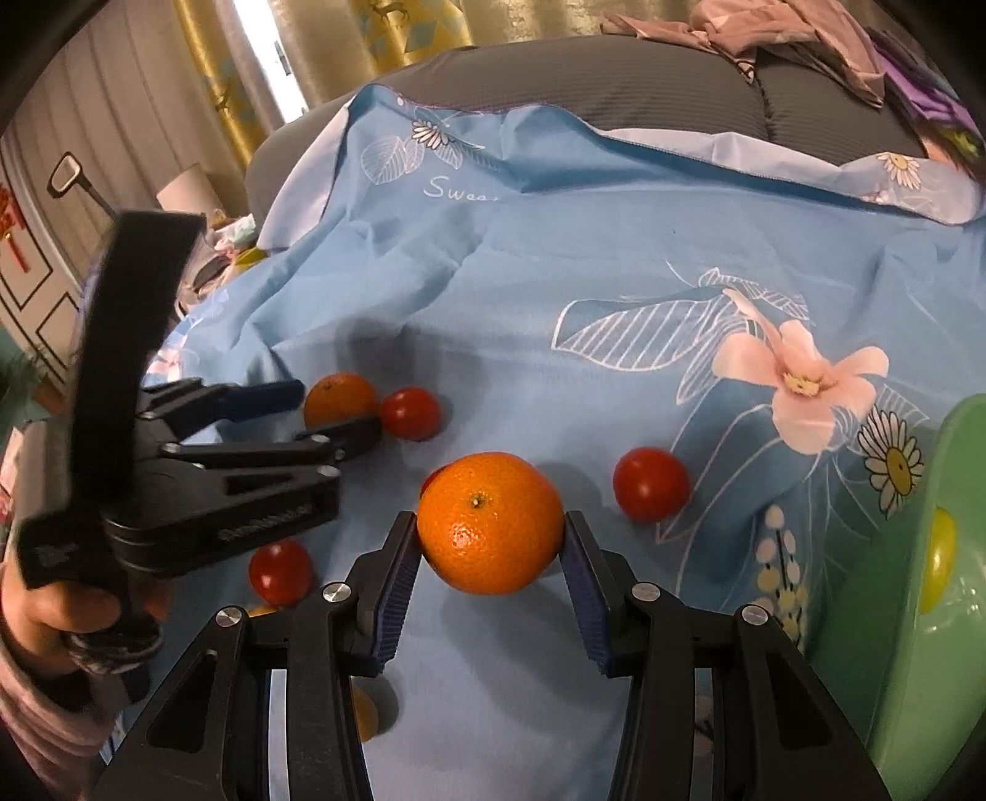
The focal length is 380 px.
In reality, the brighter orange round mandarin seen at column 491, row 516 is 4.1 centimeters wide.
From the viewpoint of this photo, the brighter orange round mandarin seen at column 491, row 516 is 9.7 centimeters away.
